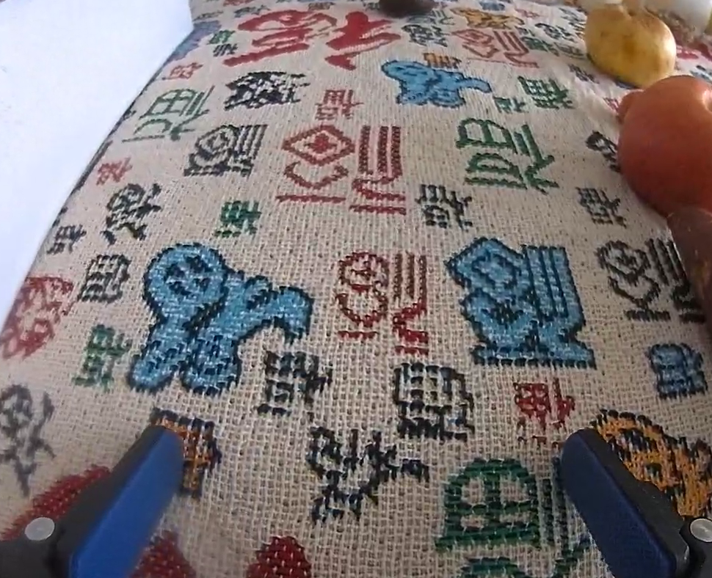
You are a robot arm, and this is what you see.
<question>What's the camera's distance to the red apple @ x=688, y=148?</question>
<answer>About 13.5 centimeters</answer>
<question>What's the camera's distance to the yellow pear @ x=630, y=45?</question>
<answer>About 22.1 centimeters</answer>
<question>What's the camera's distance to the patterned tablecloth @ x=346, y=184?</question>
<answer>About 17.5 centimeters</answer>
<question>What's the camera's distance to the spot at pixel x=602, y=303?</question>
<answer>About 13.6 centimeters</answer>
